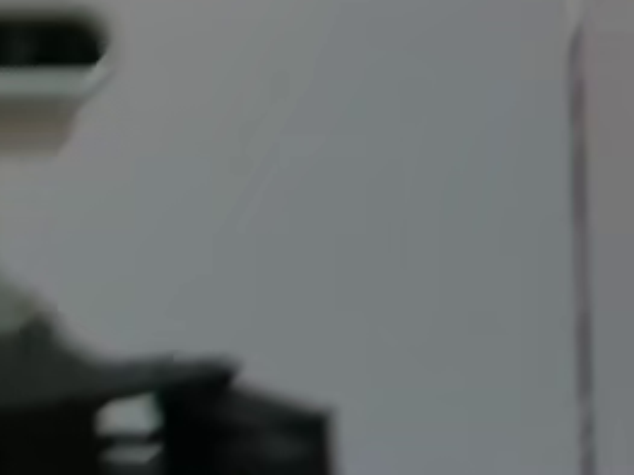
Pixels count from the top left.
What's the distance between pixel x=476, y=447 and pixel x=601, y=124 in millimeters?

216

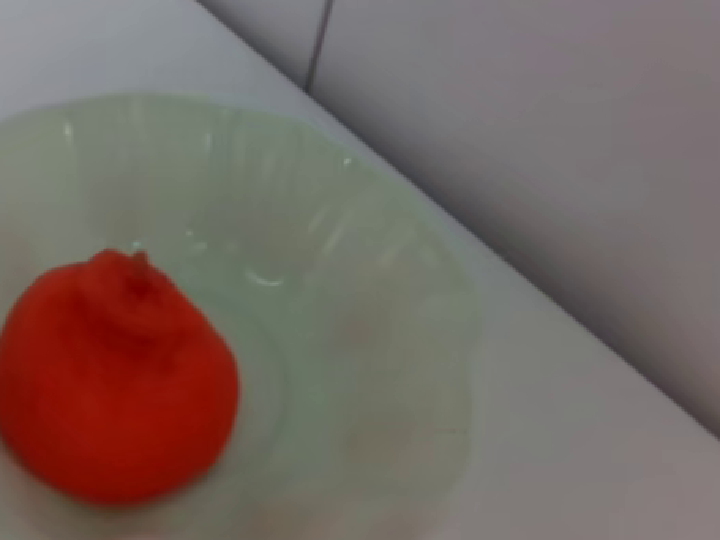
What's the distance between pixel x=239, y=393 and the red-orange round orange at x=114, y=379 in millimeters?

55

